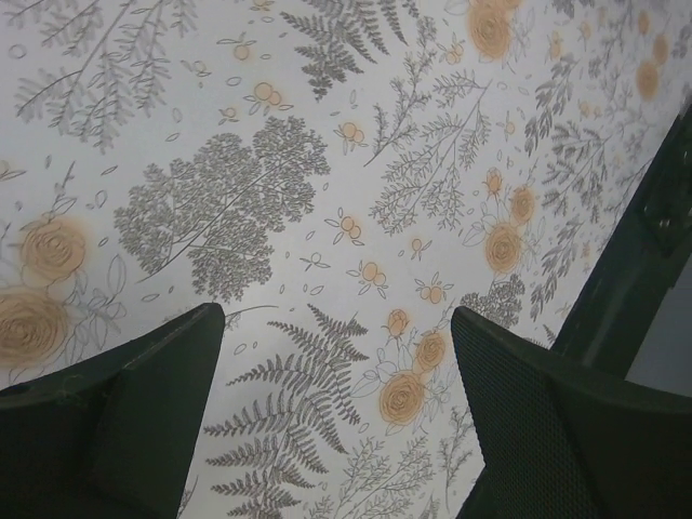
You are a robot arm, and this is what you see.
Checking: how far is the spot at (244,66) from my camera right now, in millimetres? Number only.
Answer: 243
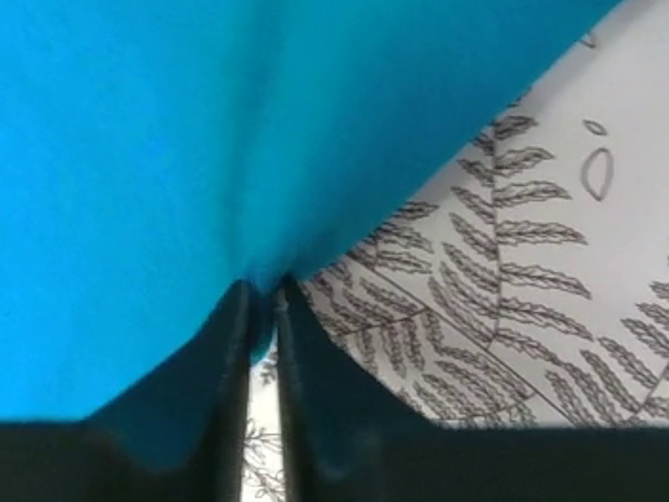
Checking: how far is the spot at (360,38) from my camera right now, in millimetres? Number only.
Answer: 117
